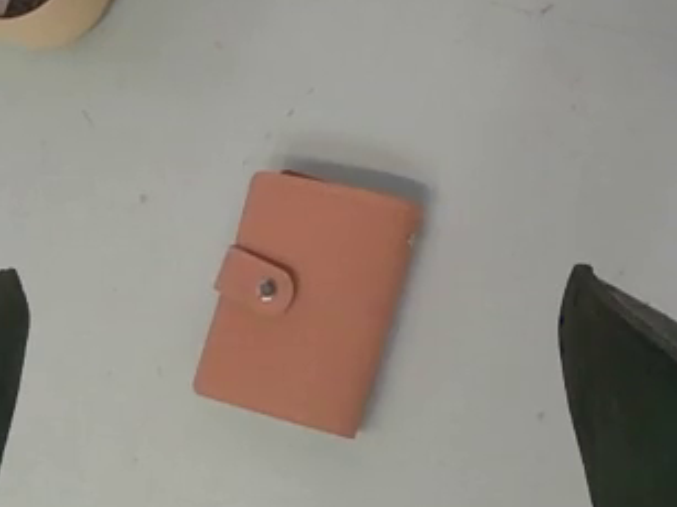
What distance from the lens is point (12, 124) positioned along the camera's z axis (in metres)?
0.50

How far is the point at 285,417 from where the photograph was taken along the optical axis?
1.341ft

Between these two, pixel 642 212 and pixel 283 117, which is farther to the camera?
pixel 283 117

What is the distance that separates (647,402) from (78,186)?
0.41 m

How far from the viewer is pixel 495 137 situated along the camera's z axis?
16.80 inches

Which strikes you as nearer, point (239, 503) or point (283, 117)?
point (239, 503)

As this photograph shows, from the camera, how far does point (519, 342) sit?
1.331ft

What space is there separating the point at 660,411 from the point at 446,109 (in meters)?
0.34

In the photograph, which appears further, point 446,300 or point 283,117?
point 283,117

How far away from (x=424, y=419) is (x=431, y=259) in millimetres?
69

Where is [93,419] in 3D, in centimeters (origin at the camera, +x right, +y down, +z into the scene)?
(-11.7, 7.8, 45.3)

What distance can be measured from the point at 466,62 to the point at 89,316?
0.717 ft

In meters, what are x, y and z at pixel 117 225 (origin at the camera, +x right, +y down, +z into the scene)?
(-0.110, -0.014, 0.472)

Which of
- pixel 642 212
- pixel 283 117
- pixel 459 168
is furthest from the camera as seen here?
pixel 283 117

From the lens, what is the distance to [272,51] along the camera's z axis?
18.40 inches

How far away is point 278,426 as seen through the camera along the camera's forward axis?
1.403 ft

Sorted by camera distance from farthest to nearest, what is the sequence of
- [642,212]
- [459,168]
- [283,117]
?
[283,117] → [459,168] → [642,212]

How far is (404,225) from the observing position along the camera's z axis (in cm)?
41.1

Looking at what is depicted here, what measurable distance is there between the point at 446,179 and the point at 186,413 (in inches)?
6.29

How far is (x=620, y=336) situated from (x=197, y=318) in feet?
1.12

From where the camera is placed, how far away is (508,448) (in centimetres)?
39.8

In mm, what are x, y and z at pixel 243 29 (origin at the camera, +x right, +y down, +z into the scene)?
(-48, -114, 475)

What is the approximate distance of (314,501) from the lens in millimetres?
416
